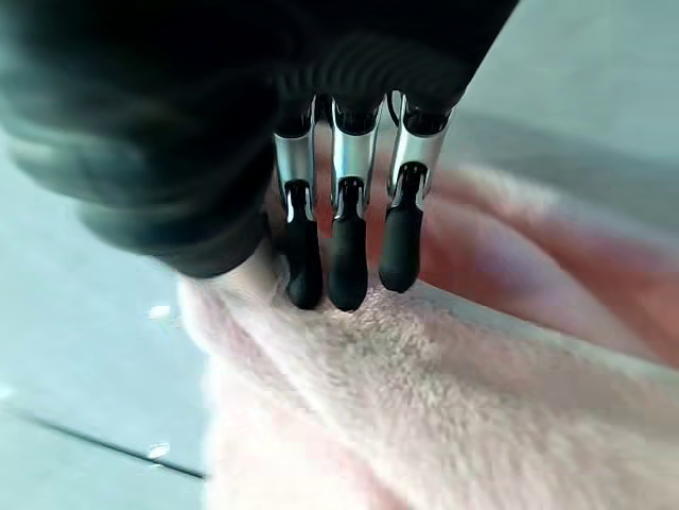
Input: How far does the surface at (599, 310) lie from the point of view of this shot (cm)?
Output: 15.9 centimeters
Input: For this image, is the camera closer to the surface at (57, 51) or not, when compared with the surface at (403, 183)?
Output: Yes
Input: Tell me how far into the scene the surface at (594, 242) sits, measured from the camera. (Unit: cm)
Output: 15.4 centimeters
